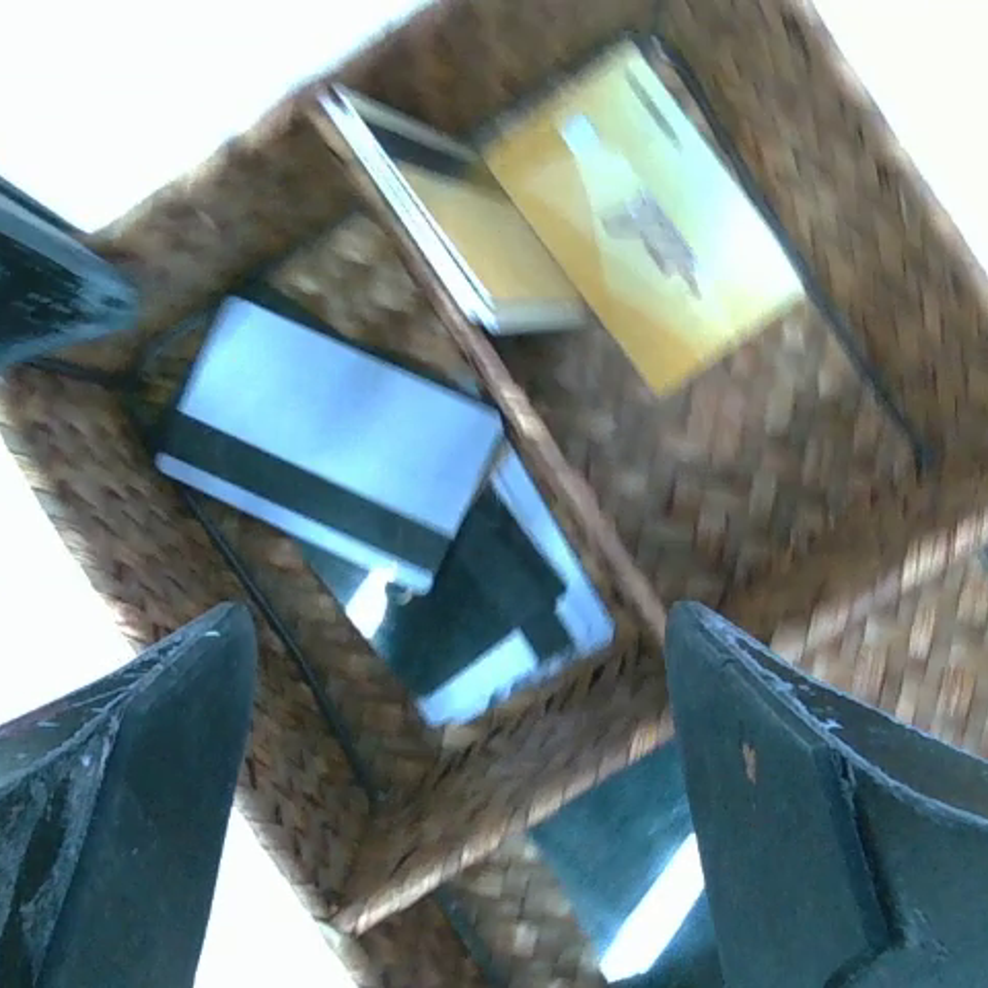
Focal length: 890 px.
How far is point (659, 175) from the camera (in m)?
0.26
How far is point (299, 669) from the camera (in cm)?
26.0
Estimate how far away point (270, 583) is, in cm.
26.1
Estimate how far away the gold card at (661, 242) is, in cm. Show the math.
Real span ≈ 8.9 cm
Edge pixels: (554, 93), (735, 343)
Apparent span = √((735 - 554)² + (343 - 93)²) = 309 px
Distance = focal length × real span / apparent span = 890 × 8.9 / 309 = 25.6 cm
